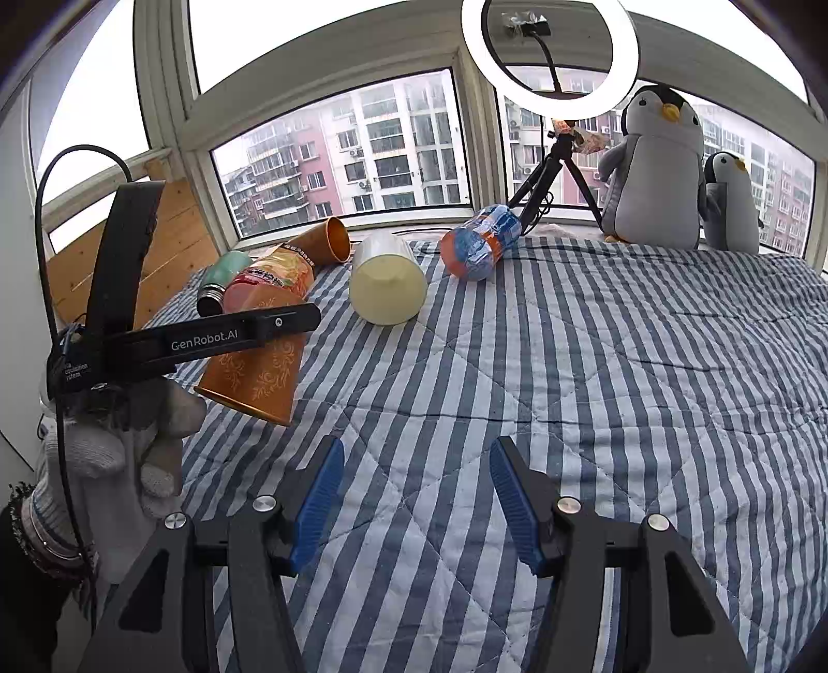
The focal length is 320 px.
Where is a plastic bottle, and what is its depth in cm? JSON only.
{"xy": [475, 246], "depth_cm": 32.0}
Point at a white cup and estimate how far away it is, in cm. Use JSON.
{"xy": [389, 286], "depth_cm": 28.4}
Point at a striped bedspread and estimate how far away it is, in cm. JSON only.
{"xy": [656, 379], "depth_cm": 19.7}
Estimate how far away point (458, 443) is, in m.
0.196
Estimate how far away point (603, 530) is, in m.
0.061
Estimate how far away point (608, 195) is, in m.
0.405
